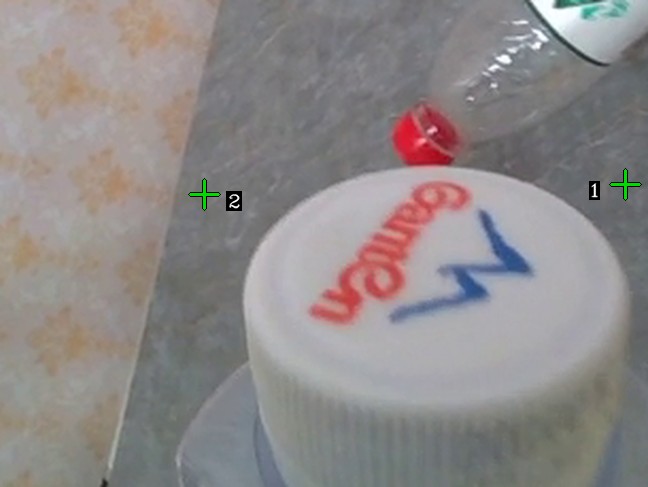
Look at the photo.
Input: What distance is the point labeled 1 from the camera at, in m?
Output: 0.336 metres
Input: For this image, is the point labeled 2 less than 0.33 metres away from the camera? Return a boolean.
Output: False
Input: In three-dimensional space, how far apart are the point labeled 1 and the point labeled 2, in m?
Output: 0.376 metres
